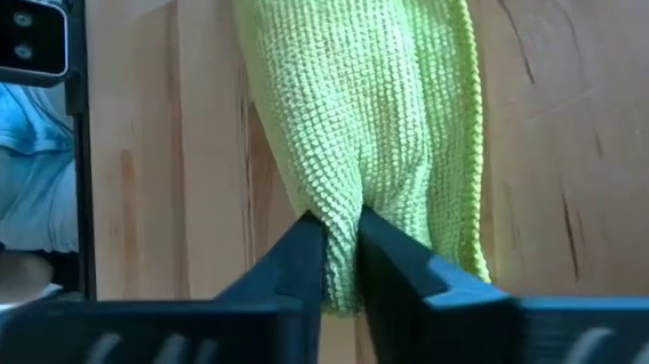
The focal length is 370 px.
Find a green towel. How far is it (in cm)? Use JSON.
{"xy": [355, 34], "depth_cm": 10.5}
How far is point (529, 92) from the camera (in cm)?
8.9
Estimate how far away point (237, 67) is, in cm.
15.0
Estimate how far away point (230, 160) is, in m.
0.154
